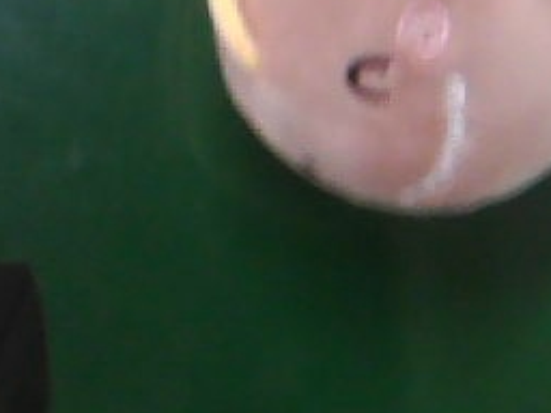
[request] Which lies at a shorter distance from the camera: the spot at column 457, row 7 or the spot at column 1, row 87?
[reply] spot at column 457, row 7
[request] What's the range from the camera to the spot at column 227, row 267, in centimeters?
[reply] 24.2
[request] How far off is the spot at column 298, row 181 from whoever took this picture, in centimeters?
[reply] 24.6
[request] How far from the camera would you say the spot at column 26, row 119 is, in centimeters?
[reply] 24.1
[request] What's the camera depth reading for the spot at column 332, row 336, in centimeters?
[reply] 24.3
